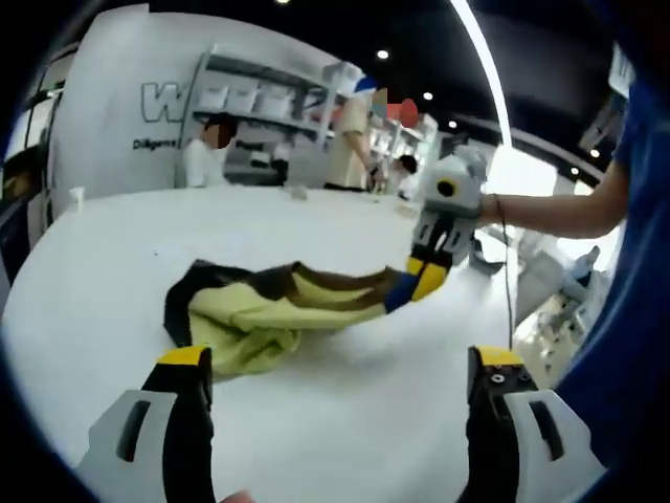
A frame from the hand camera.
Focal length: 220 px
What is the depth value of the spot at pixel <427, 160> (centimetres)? The camera is 452.2cm from the spot at pixel <427, 160>.
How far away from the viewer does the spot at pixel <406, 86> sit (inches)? Maybe 132.4in.
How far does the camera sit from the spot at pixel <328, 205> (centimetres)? Around 102.4cm.
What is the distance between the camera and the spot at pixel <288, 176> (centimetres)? It's 206.0cm away.
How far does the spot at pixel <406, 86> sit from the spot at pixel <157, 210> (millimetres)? They're about 4616mm apart.
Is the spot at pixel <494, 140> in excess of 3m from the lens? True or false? true
